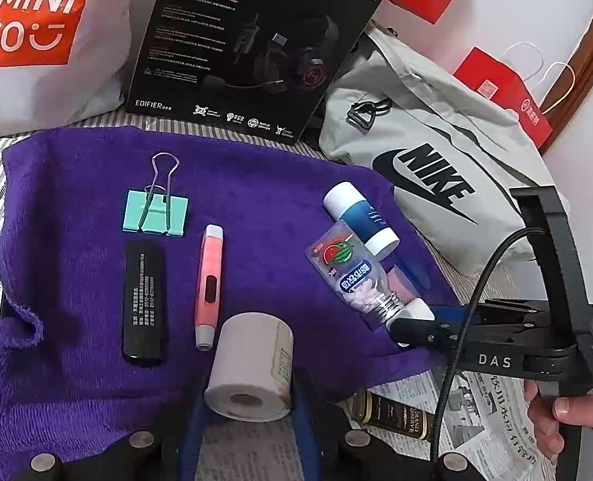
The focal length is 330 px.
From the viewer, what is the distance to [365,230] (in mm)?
287

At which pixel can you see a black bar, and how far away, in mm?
(144,310), 155 mm

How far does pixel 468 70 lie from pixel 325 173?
36.9cm

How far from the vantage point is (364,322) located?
0.800 ft

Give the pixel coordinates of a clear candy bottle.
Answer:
(352, 272)

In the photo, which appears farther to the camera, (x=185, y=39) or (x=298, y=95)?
(x=298, y=95)

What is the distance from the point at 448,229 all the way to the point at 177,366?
351 millimetres

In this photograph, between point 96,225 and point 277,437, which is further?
point 96,225

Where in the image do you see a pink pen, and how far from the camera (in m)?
[208, 285], 0.180 m

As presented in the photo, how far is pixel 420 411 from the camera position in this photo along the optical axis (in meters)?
0.204

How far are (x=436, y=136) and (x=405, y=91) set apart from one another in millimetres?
65

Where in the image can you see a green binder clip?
[156,213]

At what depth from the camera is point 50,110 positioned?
0.213 meters

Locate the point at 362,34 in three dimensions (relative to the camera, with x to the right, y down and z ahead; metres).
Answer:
(0.087, -0.249, 0.335)

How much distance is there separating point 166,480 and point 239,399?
0.046 metres

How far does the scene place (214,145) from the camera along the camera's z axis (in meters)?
0.260

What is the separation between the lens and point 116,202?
207 millimetres

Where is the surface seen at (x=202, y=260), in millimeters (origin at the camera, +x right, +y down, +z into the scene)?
(-56, 12, 193)

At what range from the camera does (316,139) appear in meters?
0.443

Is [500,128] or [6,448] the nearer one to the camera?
[6,448]

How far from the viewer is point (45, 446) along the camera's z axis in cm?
7.8
